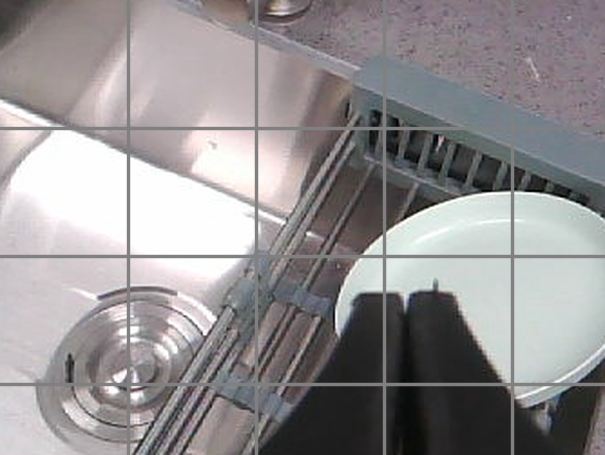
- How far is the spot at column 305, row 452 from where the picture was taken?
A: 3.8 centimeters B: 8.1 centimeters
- B
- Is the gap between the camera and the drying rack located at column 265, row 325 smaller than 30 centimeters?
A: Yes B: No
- B
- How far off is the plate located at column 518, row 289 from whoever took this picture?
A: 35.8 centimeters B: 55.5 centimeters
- B
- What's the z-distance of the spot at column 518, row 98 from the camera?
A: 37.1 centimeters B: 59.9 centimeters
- B
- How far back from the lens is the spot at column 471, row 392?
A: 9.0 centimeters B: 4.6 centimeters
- A
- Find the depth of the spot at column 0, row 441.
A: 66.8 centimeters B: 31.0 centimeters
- A
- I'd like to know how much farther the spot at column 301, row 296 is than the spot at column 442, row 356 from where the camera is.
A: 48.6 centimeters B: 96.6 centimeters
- A
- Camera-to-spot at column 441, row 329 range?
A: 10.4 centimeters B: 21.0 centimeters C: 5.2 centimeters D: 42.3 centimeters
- A
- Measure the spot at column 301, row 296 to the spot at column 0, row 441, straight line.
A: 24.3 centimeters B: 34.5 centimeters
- A
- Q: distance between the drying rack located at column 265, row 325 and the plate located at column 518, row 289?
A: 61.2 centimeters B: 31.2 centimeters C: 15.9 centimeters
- C
